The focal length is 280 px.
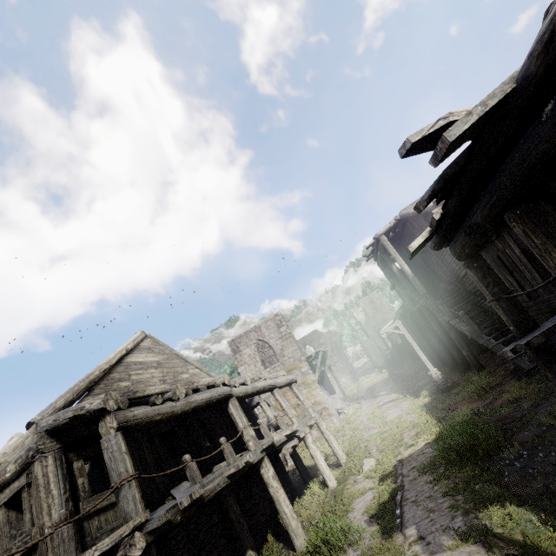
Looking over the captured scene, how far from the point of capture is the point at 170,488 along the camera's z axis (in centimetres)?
833

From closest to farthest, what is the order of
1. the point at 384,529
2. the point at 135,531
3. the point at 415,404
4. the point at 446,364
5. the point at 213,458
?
the point at 135,531 < the point at 384,529 < the point at 213,458 < the point at 415,404 < the point at 446,364

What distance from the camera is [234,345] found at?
2753 cm

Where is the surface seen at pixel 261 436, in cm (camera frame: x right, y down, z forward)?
(-84, 782, 1371)

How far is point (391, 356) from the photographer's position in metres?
43.3

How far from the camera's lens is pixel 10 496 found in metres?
6.50

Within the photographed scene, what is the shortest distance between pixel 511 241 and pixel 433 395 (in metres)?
12.0

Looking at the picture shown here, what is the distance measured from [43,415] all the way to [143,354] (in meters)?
4.18

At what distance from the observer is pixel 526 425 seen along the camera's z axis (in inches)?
300

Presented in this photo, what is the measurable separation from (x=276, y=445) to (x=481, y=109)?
10982mm

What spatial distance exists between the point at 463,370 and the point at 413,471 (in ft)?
43.5

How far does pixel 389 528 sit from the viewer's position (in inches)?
237

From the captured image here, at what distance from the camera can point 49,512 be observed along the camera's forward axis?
5852 millimetres

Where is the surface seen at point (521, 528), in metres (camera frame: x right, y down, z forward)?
(3.86, 3.97, 4.40)

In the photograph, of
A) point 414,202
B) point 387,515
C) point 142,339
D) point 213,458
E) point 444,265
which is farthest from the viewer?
point 414,202

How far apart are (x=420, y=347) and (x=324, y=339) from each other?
23.2 m

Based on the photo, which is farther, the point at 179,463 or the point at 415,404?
the point at 415,404

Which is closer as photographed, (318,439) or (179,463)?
(179,463)

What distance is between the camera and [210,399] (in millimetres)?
8977

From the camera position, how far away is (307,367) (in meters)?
25.1

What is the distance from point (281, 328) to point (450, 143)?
982 inches

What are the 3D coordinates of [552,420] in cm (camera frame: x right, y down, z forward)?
(698, 360, 705)
